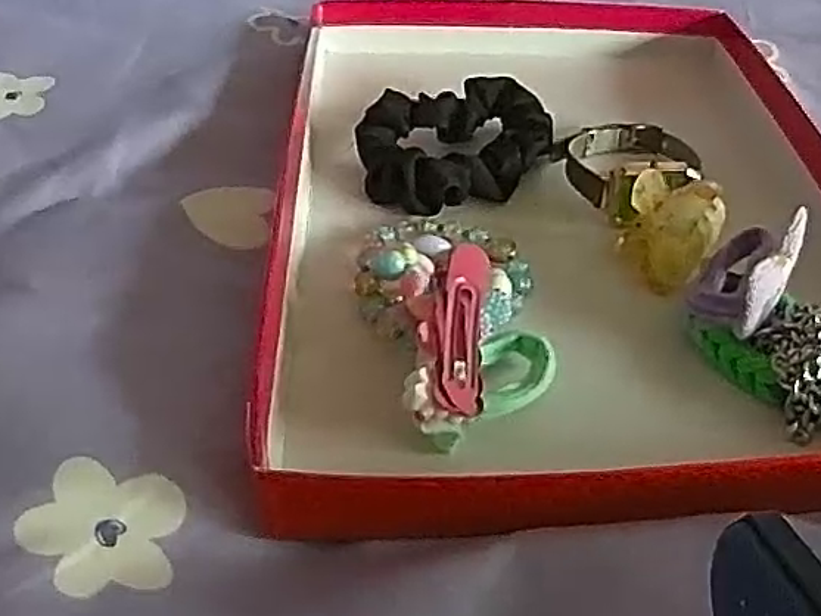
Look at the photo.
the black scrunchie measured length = 78 millimetres
